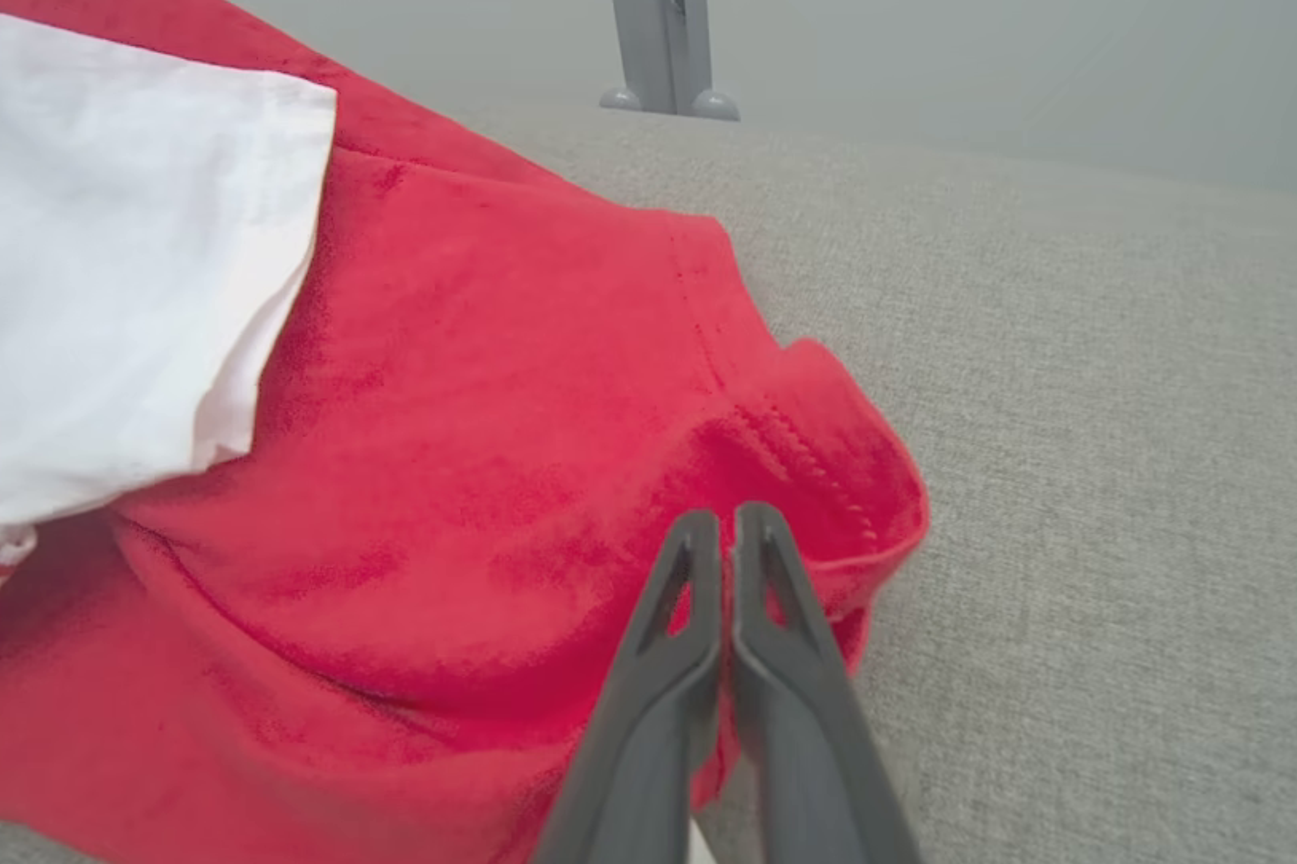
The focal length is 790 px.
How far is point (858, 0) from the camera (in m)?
0.52
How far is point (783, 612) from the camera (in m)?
0.08
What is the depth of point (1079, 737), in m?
0.14
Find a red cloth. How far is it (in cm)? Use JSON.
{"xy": [265, 687], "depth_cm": 14.8}
